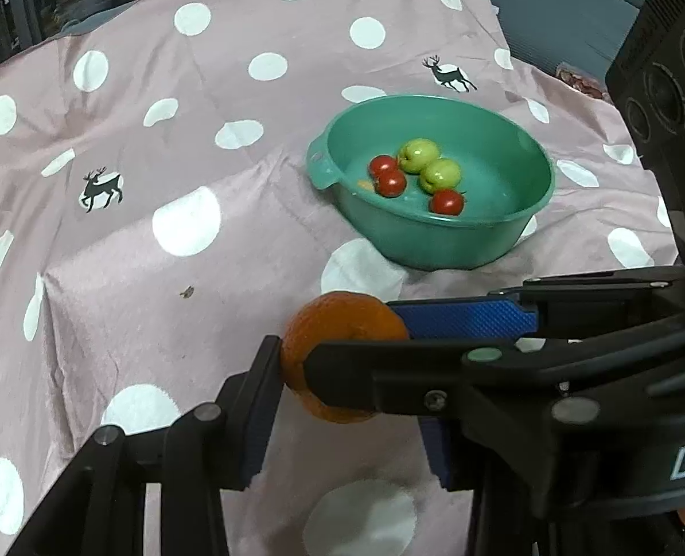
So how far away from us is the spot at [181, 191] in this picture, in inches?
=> Somewhere near 14.0 in.
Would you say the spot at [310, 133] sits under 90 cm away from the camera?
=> yes
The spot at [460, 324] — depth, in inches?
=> It's 4.5 in away.
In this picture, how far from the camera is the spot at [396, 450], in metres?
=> 0.173 m or so.
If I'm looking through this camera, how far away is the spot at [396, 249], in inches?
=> Maybe 10.3 in.
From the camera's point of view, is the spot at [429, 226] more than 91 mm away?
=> yes
